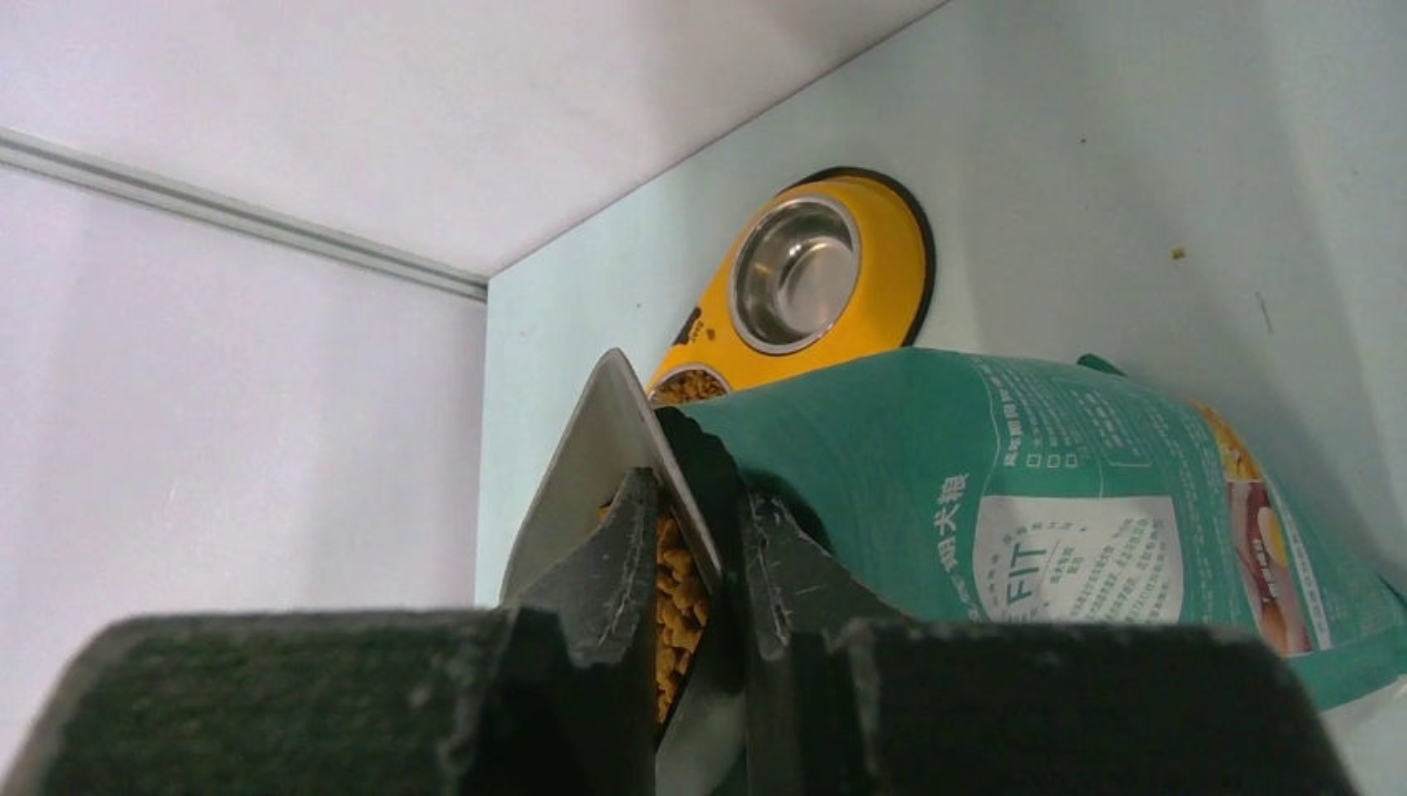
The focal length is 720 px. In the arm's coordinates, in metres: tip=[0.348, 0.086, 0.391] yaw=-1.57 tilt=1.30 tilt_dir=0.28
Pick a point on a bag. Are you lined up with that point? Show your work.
Bag: at (1027, 493)
Going straight down, the gripper lands at: (1164, 568)
Gap right in the image ≈ 0.032 m (measured parallel to the ground, though from here the point appears left of the landing spot)
Gap up in the image ≈ 0.005 m
Image right, in the arm's axes = (cos(yaw), sin(yaw)) = (cos(-1.57), sin(-1.57)) = (0.001, -1.000)
Image up, in the arm's axes = (-sin(yaw), cos(yaw)) = (1.000, 0.001)
Move = gap right × image right + gap up × image up = 0.032 × (0.001, -1.000) + 0.005 × (1.000, 0.001) = (0.005, -0.032) m
Goal = tip + move = (0.348, 0.086) + (0.005, -0.032) = (0.353, 0.054) m
Length of the move = √(0.005² + (-0.032)²) = 0.032 m
Lined up (within 0.02 m)? 0.032 ≥ 0.02, so no
